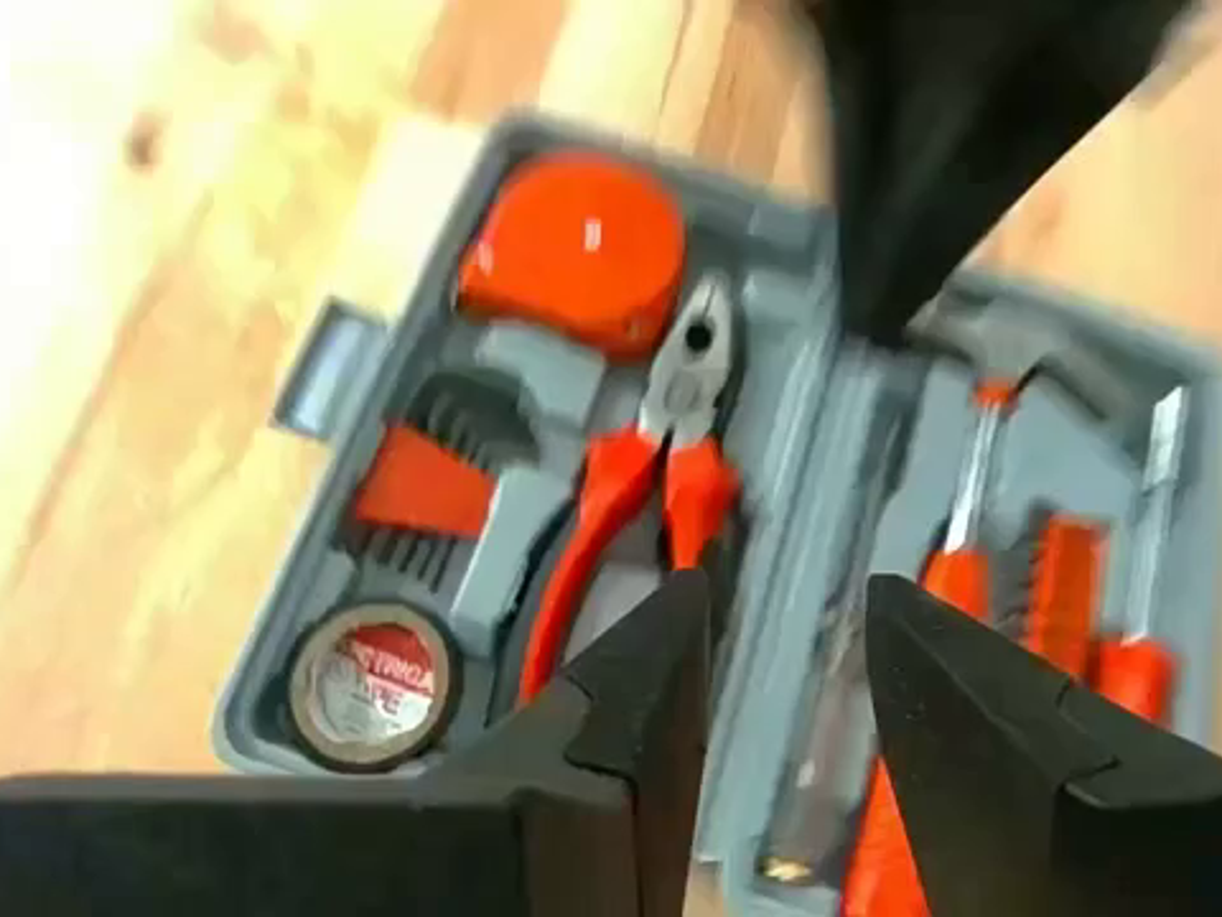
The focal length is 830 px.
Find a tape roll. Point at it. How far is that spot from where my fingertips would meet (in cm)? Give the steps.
Where the fingertips would meet: at (785, 610), depth: about 11.0 cm
Tape roll: at (372, 676), depth: about 21.1 cm
Ahead = object depth - fingertip depth = 21.1 - 11.0 = 10.1 cm
Right of the fingertips: about -9.7 cm
Down from the fingertips: about 3.5 cm
Distance = sqrt(ahead^2 + right^2 + down^2) = sqrt(10.1^2 + (-9.7)^2 + 3.5^2) = 14.4 cm
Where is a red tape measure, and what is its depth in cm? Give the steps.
Position in the image: (568, 235)
Edge pixels: (489, 215), (681, 282)
Apparent size = sqrt((681 - 489)^2 + (282 - 215)^2) = 203 px
Actual size: about 5.9 cm
Distance = focal length * actual size / apparent size = 830 * 5.9 / 203 = 24.1 cm
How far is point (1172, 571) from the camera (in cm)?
24.5
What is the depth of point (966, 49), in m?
0.14
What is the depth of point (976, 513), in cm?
24.5
